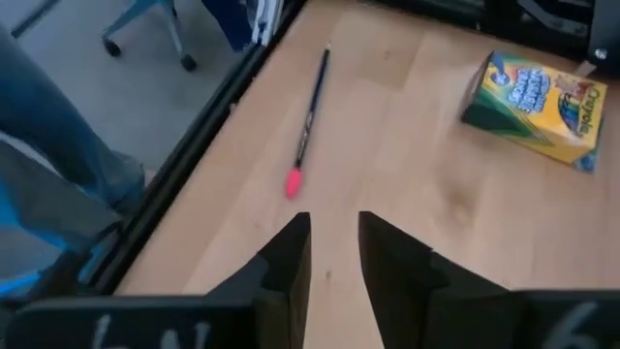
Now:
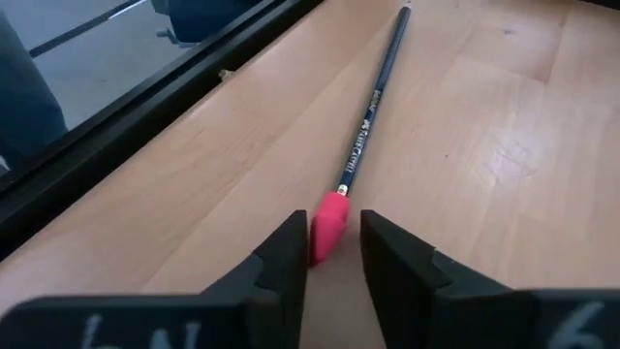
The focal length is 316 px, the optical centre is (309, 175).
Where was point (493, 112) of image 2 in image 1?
[370, 126]
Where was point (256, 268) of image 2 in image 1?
on the gripper
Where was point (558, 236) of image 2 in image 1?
[387, 183]
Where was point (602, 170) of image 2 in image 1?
[413, 150]
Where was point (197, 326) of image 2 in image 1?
on the gripper
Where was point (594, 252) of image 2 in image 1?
[400, 188]
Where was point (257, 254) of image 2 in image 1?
on the gripper
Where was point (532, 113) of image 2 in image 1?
[389, 123]
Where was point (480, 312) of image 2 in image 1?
on the gripper
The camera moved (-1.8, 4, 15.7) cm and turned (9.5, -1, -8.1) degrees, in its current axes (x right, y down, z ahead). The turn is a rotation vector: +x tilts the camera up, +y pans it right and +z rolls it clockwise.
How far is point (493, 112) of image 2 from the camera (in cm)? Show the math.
Same point in image 1: (370, 126)
Lens distortion: small
Corrected for the turn = (370, 126) rotated by (-9.5, 1, 8.1) degrees = (378, 188)
Parallax in x = 378 − 493 = -115 px
Pixels from centre = 378 − 309 = 69 px
Depth = (focal length × move right − pixels from centre × move ahead) / parallax = (316 × (-1.8) − 69 × 15.7) / (-115) = (-568.8 − 1083.3) / (-115) = -1652.1 / (-115) = 14.4 cm
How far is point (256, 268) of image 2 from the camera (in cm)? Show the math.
Same point in image 1: it moves with the camera, so can't triangulate
Depth by eye ≈ 6.6 cm
